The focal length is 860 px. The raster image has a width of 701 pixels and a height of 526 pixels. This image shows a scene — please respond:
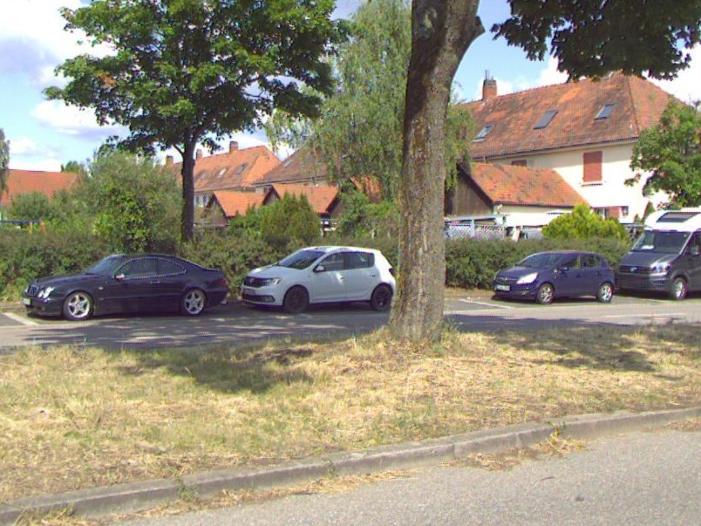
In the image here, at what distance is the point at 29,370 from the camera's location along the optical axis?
7255 mm

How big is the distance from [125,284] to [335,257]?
5.72 meters

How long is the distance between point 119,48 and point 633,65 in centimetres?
1328

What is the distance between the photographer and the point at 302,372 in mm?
7754

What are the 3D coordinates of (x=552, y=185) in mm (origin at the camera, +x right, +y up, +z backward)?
(9939, 3776, -44678)

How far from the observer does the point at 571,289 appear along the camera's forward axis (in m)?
28.0

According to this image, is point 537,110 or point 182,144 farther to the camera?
point 537,110

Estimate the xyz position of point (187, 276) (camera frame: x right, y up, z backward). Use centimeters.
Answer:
(-366, -28, -1887)

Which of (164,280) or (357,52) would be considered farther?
(357,52)

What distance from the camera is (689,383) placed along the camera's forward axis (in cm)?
818

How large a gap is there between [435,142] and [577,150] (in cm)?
3804

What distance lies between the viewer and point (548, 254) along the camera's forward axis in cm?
2577

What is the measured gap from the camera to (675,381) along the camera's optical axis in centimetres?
820

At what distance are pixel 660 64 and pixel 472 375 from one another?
232 inches

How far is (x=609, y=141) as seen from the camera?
43.9 meters

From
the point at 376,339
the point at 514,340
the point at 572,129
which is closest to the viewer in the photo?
the point at 376,339

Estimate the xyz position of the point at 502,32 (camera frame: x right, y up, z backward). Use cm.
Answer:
(221, 328, -1301)

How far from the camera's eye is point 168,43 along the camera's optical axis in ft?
69.6

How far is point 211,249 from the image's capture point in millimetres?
22070

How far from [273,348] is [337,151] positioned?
2860cm

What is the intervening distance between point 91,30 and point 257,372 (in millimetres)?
16667

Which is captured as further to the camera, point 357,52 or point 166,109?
point 357,52

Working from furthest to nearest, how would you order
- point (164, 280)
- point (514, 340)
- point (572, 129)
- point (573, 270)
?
point (572, 129)
point (573, 270)
point (164, 280)
point (514, 340)
